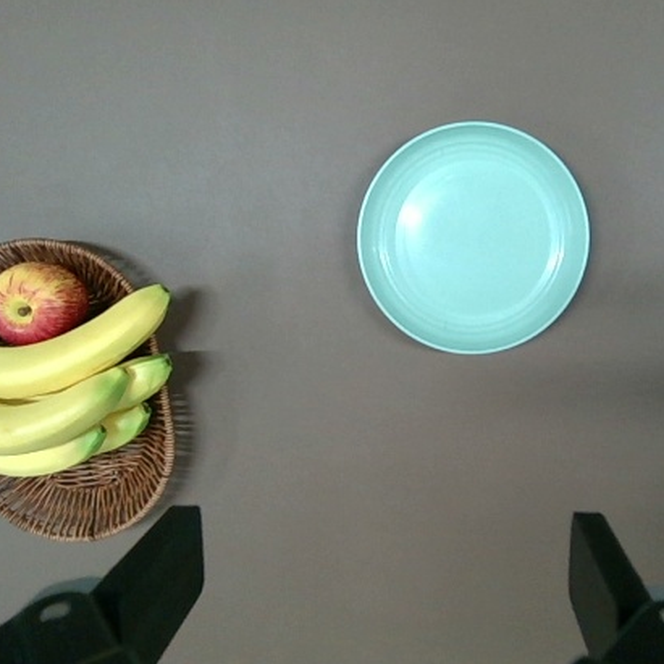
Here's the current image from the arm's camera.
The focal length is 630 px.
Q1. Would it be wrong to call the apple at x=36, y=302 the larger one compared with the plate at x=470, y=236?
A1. yes

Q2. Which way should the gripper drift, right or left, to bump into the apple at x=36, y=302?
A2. left

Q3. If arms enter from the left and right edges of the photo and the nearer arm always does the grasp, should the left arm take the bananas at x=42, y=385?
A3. yes

